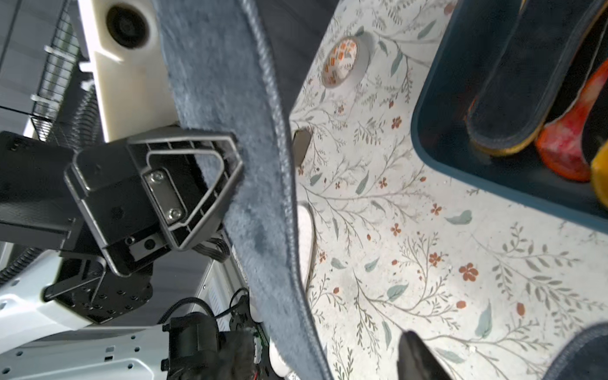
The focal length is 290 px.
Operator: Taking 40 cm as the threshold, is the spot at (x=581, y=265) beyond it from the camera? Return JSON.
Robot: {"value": false}
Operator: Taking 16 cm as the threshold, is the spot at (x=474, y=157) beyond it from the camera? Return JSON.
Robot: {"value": true}
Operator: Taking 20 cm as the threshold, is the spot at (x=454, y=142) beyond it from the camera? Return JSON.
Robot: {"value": true}
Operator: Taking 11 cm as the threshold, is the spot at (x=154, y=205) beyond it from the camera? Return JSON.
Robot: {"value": true}
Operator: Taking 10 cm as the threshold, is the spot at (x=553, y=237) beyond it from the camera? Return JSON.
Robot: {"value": true}
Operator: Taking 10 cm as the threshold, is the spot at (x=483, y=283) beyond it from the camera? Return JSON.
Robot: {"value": true}
